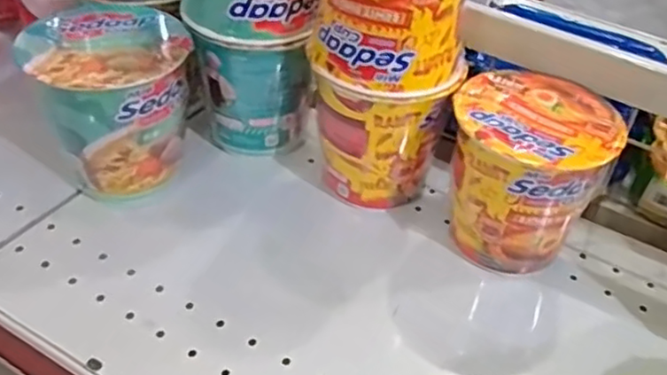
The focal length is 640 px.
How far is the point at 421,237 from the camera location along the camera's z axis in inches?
18.63

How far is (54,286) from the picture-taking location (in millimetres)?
427

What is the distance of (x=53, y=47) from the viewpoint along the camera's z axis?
0.427m

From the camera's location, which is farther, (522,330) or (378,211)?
(378,211)

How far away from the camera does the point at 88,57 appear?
0.426m

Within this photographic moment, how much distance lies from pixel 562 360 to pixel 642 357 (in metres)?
0.050

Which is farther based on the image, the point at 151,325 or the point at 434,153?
the point at 434,153

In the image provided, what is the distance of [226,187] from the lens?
1.660ft

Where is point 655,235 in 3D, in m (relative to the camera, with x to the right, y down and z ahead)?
(0.253, 0.038, 0.486)

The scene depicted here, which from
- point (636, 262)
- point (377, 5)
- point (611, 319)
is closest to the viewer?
point (377, 5)

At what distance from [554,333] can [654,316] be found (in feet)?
0.248

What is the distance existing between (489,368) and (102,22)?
349 millimetres

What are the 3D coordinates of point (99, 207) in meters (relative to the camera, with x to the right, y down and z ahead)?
(-0.167, 0.014, 0.482)

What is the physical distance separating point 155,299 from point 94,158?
0.106 m

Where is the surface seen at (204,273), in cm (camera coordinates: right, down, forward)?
(-8.5, 5.7, 44.1)

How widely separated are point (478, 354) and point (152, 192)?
10.33 inches

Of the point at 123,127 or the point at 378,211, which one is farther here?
the point at 378,211

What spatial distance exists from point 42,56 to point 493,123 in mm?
287

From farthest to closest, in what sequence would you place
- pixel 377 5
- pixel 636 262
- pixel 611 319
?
1. pixel 636 262
2. pixel 611 319
3. pixel 377 5

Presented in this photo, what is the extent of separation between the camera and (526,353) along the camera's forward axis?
398 millimetres

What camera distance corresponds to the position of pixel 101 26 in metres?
0.458

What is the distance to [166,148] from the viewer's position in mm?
467

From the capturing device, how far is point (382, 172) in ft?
1.504
